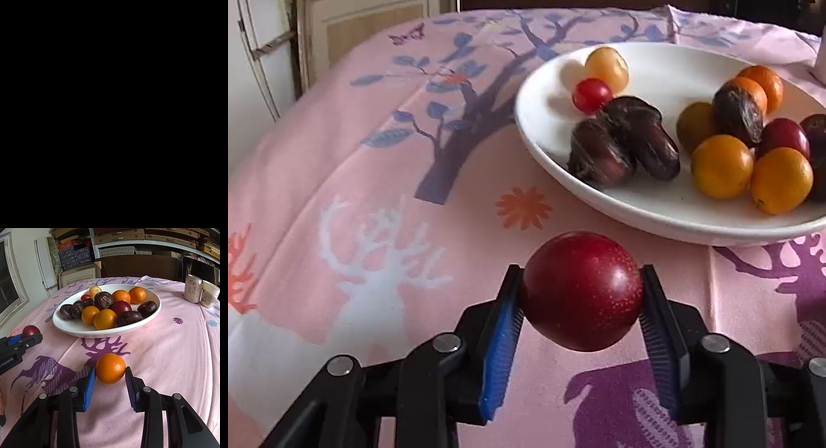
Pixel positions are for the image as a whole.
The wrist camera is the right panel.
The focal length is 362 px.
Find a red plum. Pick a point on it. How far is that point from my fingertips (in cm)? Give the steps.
Where the fingertips would meet: at (578, 281), depth ≈ 13.1 cm
Red plum: at (582, 290), depth ≈ 9.6 cm
Forward = object depth - fingertip depth = 9.6 - 13.1 = -3.5 cm
Right of the fingertips ≈ 0.1 cm
Down from the fingertips ≈ -0.6 cm
Straight-line distance = √(forward² + right² + down²) = √((-3.5)² + 0.1² + (-0.6)²) = 3.6 cm
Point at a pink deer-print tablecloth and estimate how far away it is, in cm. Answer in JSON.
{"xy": [349, 152], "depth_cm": 24.4}
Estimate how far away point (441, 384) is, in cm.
6.3
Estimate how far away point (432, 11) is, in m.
0.955
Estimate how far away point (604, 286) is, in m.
0.098
